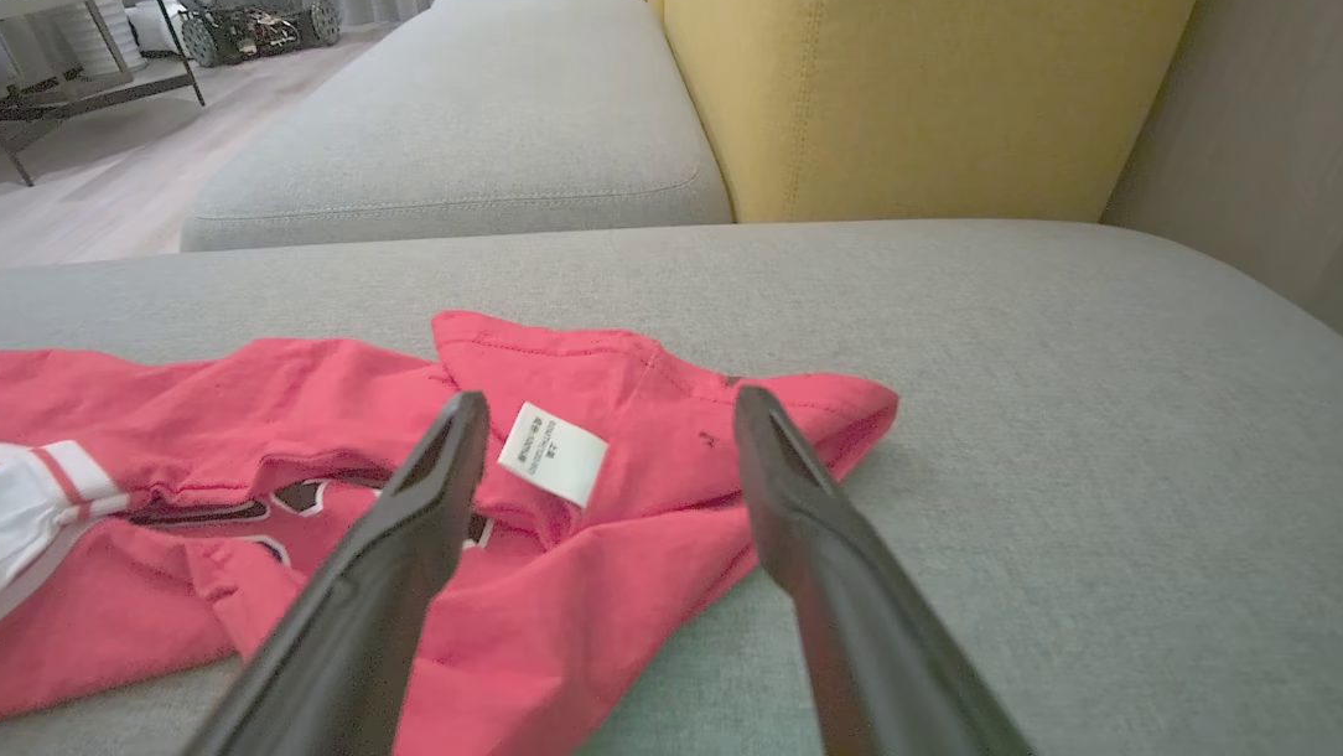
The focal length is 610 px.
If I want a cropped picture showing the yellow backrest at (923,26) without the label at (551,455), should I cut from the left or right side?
Left.
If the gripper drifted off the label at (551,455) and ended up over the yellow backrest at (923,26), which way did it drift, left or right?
Right.
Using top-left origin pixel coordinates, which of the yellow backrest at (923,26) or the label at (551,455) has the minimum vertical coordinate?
The yellow backrest.
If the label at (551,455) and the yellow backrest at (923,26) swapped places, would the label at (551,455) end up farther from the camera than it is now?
Yes.
